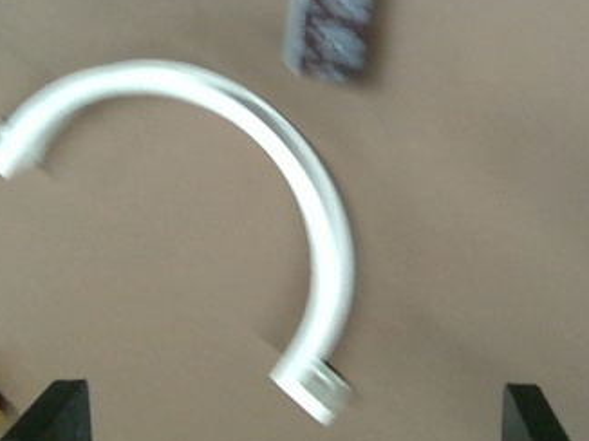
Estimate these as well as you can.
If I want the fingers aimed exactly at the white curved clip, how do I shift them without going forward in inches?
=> left by 0 inches, up by 2 inches
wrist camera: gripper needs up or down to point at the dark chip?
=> up
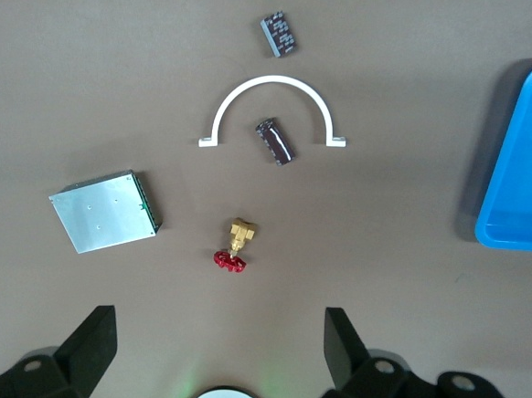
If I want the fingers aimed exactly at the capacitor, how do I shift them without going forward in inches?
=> right by 2 inches, up by 9 inches
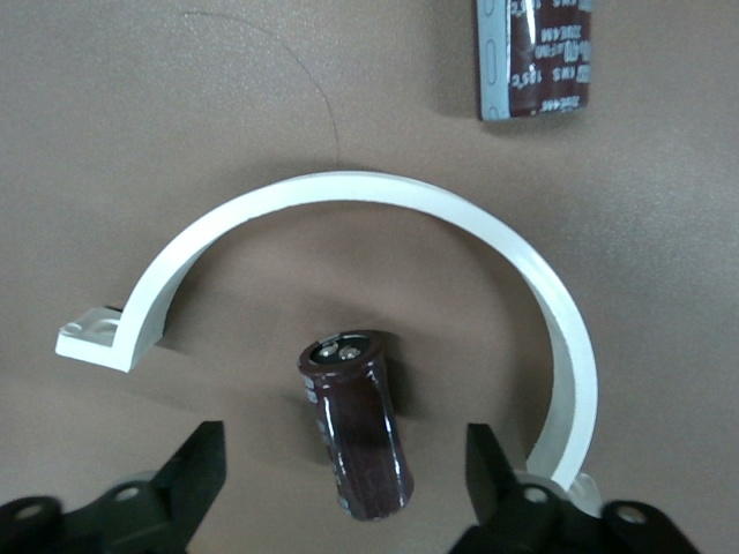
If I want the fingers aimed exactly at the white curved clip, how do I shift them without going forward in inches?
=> right by 0 inches, up by 4 inches
